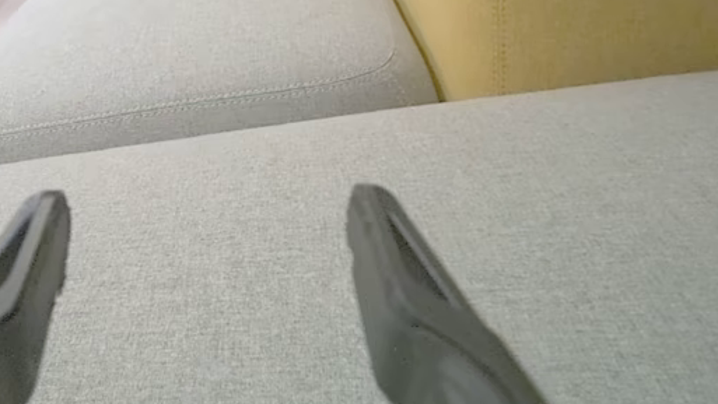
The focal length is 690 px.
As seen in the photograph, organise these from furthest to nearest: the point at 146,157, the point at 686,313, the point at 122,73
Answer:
the point at 122,73, the point at 146,157, the point at 686,313

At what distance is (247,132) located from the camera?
0.486 meters

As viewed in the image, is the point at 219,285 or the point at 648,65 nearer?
the point at 219,285

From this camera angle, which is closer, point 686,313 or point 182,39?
point 686,313

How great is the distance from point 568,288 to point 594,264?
0.068ft

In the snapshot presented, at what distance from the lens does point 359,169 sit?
40.1 cm

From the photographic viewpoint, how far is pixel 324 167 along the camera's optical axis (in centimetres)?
40.9

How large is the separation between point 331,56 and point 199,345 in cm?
42.5

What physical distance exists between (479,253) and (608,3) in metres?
0.318

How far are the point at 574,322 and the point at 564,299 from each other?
0.012 m

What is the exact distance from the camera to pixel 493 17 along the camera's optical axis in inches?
23.21

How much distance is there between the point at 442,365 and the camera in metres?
0.084

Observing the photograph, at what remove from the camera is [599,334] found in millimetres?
285

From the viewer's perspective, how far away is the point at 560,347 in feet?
0.923

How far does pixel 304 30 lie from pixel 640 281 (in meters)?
0.463

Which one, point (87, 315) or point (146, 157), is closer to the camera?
point (87, 315)

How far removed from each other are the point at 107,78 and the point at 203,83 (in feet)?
0.343

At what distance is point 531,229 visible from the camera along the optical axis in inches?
13.48

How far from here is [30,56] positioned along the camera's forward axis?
2.310 feet

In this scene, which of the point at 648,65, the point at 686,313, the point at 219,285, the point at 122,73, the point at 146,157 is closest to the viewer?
the point at 686,313

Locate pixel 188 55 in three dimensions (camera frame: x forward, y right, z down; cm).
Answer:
(66.8, -16.9, -14.8)

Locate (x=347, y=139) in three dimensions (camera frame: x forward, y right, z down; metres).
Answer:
(0.447, -0.008, -0.040)

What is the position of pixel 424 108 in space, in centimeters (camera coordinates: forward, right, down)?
(48.5, 4.3, -6.4)
